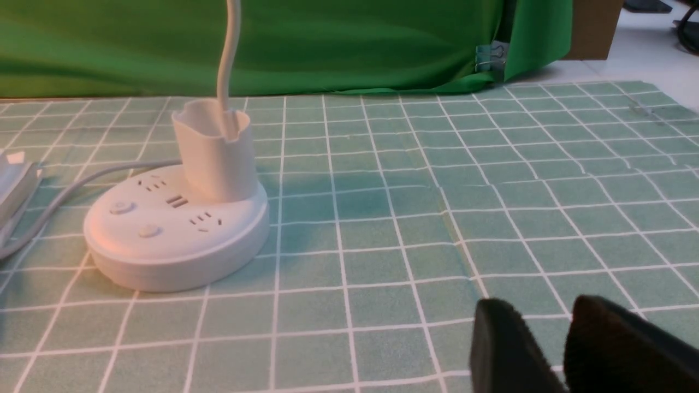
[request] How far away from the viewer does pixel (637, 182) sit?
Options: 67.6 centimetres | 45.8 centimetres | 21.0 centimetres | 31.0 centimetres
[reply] 45.8 centimetres
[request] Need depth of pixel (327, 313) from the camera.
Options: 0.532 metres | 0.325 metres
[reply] 0.325 metres
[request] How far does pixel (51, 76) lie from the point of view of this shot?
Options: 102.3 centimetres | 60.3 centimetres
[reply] 60.3 centimetres
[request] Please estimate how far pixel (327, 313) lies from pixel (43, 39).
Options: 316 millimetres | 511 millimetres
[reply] 511 millimetres
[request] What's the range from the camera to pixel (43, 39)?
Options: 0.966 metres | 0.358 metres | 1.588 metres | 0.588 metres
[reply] 0.588 metres
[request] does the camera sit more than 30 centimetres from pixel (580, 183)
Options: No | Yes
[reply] Yes
